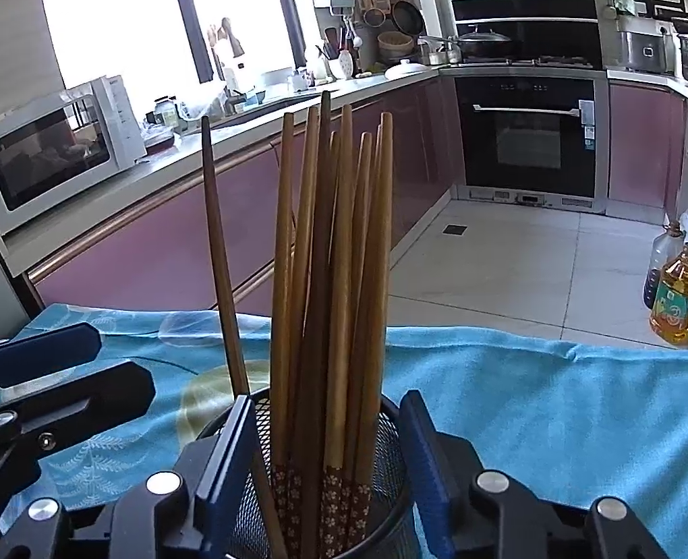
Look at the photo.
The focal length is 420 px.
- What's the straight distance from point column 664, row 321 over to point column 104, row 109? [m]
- 1.784 m
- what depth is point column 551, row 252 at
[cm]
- 174.9 cm
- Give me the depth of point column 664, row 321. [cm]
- 112.6 cm
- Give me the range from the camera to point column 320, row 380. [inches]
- 6.2 in
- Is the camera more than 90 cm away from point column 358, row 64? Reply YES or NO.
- YES
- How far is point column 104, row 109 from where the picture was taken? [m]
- 0.781 m
